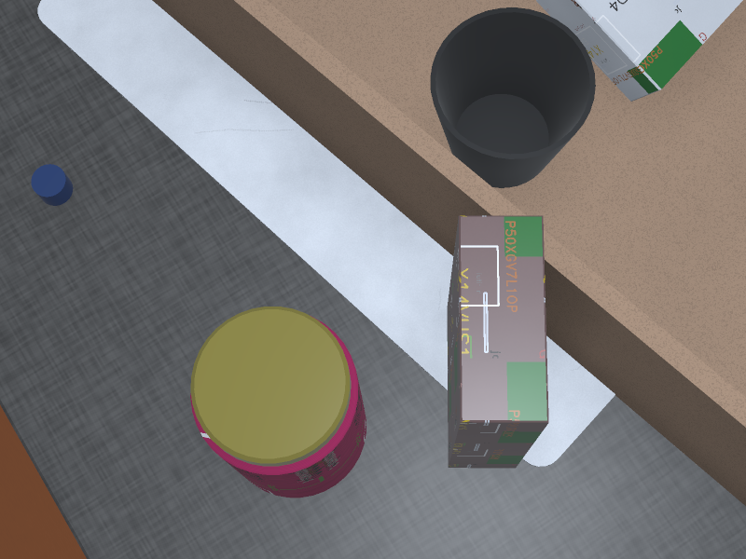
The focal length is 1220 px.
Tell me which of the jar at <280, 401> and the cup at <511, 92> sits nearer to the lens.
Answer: It looks like the jar is nearer.
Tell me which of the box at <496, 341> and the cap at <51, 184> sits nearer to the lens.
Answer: It looks like the box is nearer.
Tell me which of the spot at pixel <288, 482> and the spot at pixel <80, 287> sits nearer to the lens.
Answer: It looks like the spot at pixel <288, 482> is nearer.
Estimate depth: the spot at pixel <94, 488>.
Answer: 0.699 meters or so.
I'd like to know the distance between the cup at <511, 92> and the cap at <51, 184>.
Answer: Straight line: 0.284 meters.
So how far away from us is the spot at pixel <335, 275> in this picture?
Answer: 0.727 meters or so.
